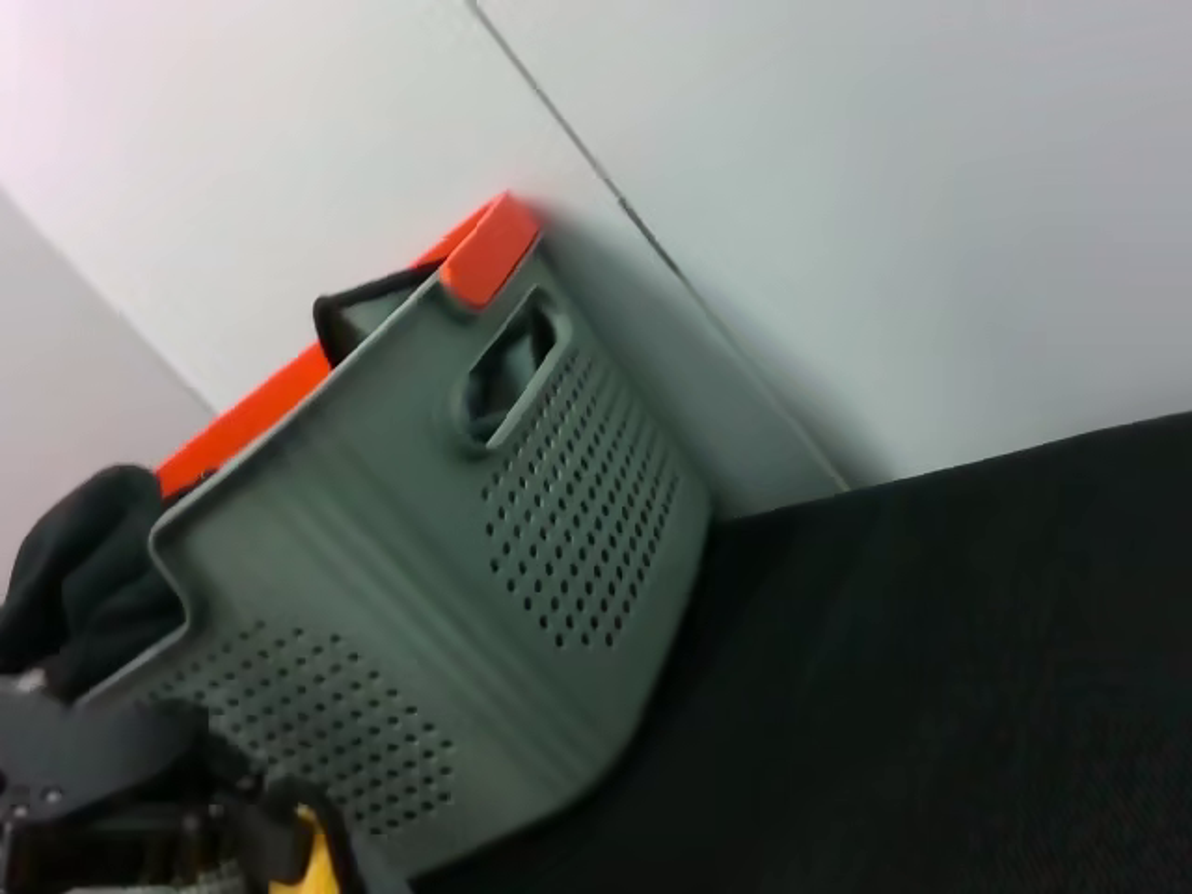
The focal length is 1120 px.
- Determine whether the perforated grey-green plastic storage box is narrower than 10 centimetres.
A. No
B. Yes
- A
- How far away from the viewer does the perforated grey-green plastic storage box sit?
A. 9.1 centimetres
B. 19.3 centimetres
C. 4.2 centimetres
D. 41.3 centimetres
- D
